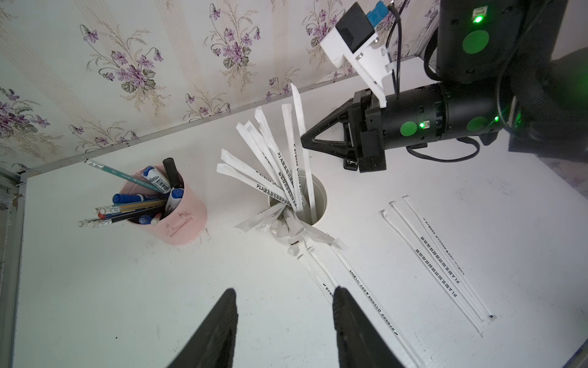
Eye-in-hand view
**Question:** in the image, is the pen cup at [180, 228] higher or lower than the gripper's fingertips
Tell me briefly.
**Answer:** In the image, the pen cup at [180, 228] appears higher than the gripper's fingertips.

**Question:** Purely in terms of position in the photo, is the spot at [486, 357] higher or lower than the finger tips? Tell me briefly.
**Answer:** The spot at [486, 357] is lower in the photo.

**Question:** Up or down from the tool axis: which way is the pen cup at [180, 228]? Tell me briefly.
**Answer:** Move the gripper down.

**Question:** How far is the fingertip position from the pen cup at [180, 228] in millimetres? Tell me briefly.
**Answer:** That's about 290 mm.

